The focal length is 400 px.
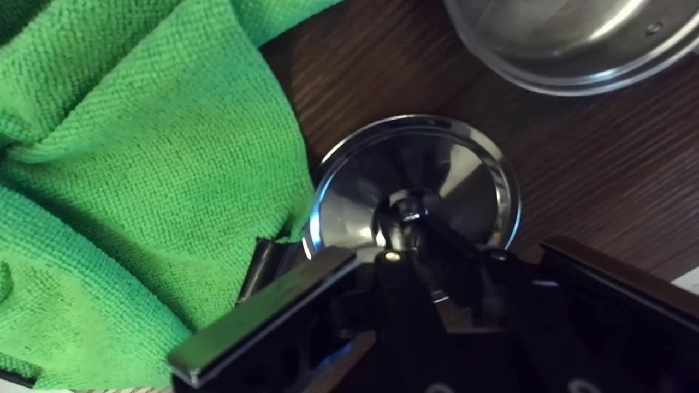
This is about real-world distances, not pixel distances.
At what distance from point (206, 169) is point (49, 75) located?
0.058 meters

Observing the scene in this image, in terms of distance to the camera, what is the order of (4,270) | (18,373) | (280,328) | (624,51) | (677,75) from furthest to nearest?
1. (18,373)
2. (4,270)
3. (677,75)
4. (624,51)
5. (280,328)

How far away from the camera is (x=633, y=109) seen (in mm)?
165

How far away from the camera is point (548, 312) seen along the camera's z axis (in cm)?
9.7

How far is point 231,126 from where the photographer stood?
154mm

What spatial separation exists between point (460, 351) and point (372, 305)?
37 millimetres

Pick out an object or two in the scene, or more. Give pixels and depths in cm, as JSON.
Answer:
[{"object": "round metal lid", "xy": [393, 175], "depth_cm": 16.8}]

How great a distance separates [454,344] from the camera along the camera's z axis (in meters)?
0.086

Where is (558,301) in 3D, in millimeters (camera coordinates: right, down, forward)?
(58, 29, 113)

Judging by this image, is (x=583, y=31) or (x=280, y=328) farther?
(x=583, y=31)

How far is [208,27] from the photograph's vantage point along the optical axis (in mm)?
128

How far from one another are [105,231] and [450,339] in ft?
0.509

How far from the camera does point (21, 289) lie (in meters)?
0.184

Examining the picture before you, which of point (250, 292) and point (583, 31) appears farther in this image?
point (250, 292)

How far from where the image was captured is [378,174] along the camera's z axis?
0.550ft

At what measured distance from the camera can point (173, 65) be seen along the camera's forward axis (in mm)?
132

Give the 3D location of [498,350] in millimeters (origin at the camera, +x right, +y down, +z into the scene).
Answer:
(34, 36, 93)
